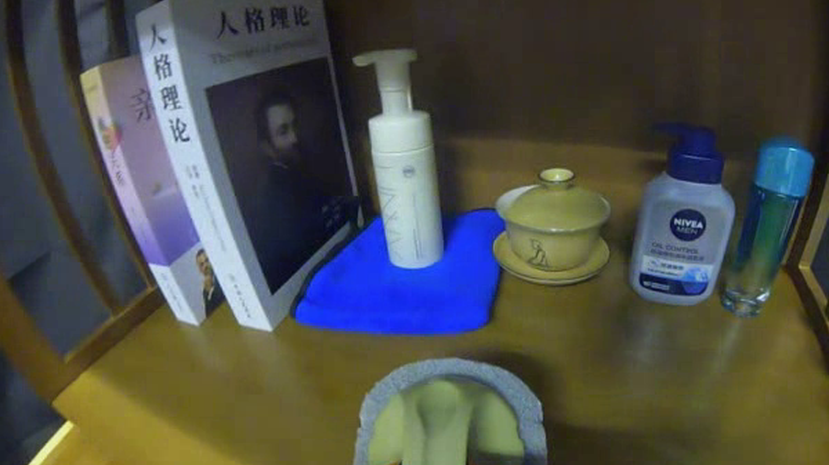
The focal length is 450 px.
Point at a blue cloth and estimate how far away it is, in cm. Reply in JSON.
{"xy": [375, 298], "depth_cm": 30.6}
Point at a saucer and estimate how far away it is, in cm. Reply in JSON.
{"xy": [553, 278], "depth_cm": 31.6}
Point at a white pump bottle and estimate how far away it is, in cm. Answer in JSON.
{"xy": [399, 130], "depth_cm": 28.3}
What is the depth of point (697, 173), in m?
0.23
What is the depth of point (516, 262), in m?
0.33
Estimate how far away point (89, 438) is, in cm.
23.0
